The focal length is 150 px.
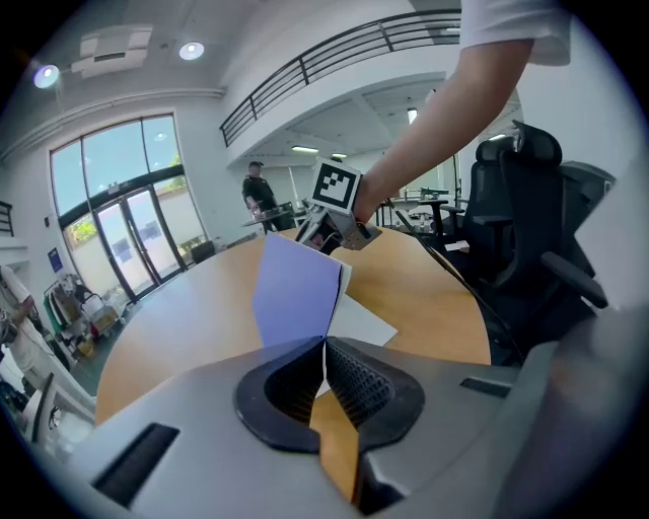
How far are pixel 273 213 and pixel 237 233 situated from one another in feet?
8.871

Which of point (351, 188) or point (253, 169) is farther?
point (253, 169)

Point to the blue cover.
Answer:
(294, 294)

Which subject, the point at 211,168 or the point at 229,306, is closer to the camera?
the point at 229,306

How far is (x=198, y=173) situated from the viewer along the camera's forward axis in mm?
3141

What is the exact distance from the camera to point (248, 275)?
17.01 inches

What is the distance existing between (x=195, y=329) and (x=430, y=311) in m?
0.432

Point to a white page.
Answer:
[360, 324]

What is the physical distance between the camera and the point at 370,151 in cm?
573.4

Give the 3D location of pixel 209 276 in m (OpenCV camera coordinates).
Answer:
(-0.426, 0.050, 0.496)

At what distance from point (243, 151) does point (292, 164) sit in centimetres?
291.2

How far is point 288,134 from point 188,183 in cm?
301.2

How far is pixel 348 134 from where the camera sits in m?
3.930

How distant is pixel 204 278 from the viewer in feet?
1.606

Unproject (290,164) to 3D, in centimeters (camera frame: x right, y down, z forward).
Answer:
(-135.5, -405.0, 561.4)

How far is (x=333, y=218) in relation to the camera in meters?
0.233

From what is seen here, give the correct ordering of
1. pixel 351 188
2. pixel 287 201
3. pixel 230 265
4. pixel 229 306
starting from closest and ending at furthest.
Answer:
1. pixel 351 188
2. pixel 229 306
3. pixel 230 265
4. pixel 287 201

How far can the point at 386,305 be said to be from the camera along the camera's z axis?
226mm

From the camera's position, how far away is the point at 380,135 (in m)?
4.069
